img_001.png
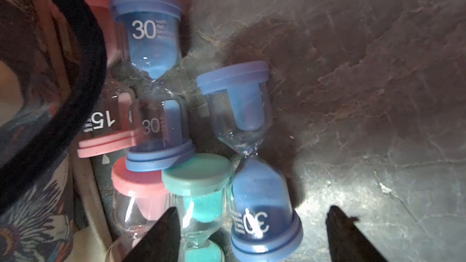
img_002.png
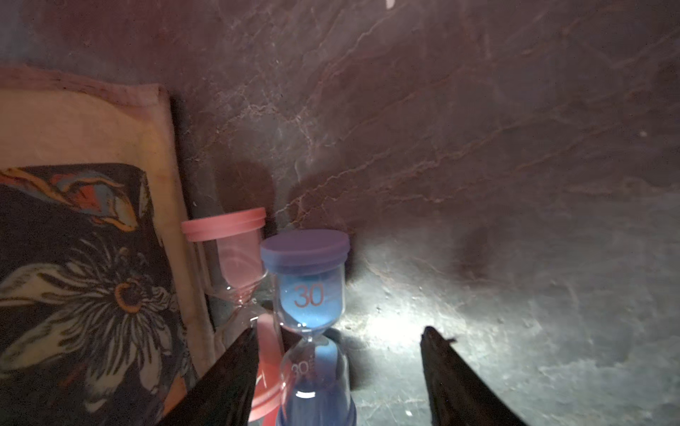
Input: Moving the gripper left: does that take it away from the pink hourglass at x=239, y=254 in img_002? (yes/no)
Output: No.
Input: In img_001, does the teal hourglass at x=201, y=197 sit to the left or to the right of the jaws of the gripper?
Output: Left.
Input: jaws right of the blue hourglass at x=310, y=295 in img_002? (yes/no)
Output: Yes.
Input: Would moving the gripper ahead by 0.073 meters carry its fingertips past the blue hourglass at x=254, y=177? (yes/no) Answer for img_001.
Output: Yes.
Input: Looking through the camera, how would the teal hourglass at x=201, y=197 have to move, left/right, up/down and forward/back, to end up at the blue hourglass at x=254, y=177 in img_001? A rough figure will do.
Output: Right: 0.03 meters, up: 0.01 meters, back: 0.00 meters.
